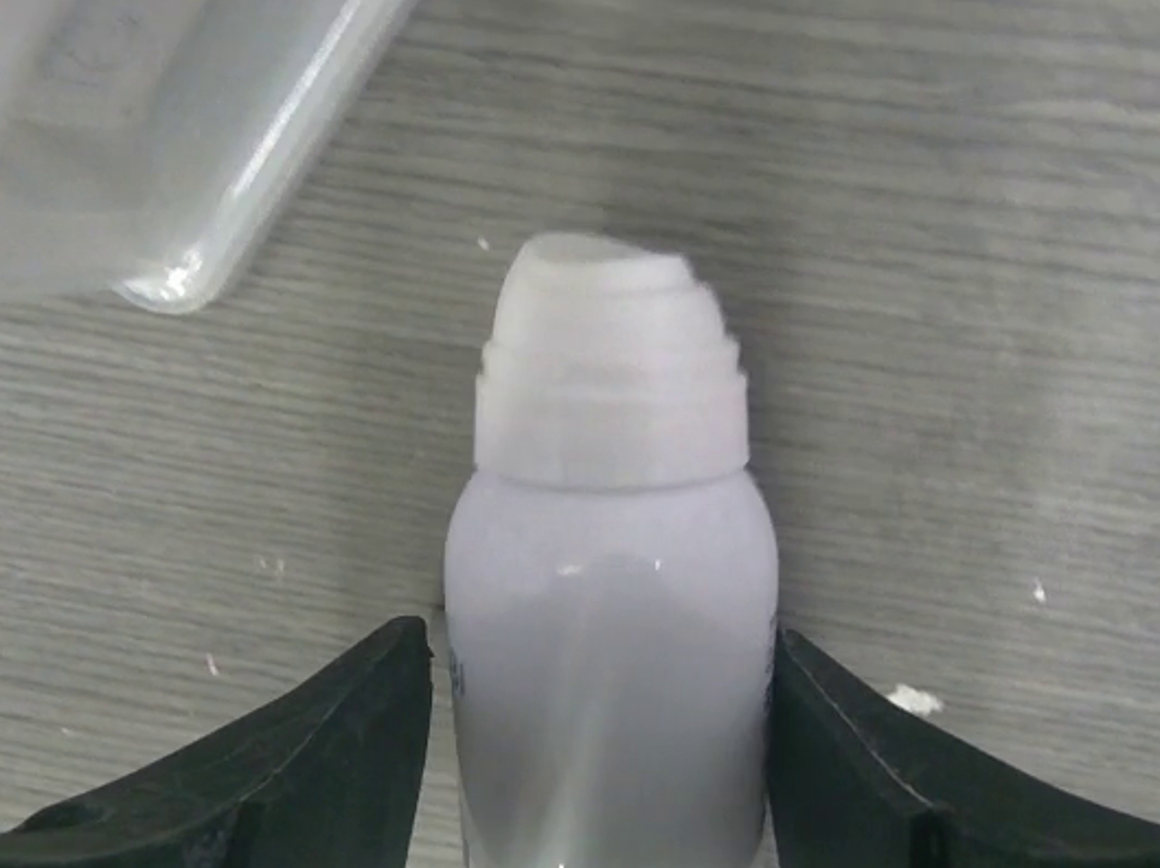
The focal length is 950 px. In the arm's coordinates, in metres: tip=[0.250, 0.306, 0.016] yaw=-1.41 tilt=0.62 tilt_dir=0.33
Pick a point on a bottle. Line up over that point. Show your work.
Bottle: pixel (610, 540)
Going straight down, the gripper lands at: (589, 650)
Offset right in the image ≈ 0.006 m
Offset up in the image ≈ 0.025 m
Image right, in the arm's axes = (cos(yaw), sin(yaw)) = (cos(-1.41), sin(-1.41)) = (0.160, -0.987)
Image up, in the arm's axes = (-sin(yaw), cos(yaw)) = (0.987, 0.160)
Move = offset right · image right + offset up · image up = 0.006 · (0.160, -0.987) + 0.025 · (0.987, 0.160) = (0.026, -0.002) m
Target = tip + move = (0.250, 0.306) + (0.026, -0.002) = (0.276, 0.304) m
Length of the move = √(0.026² + (-0.002)²) = 0.026 m
Already lined up (within 0.02 m)? 0.026 ≥ 0.02, so no
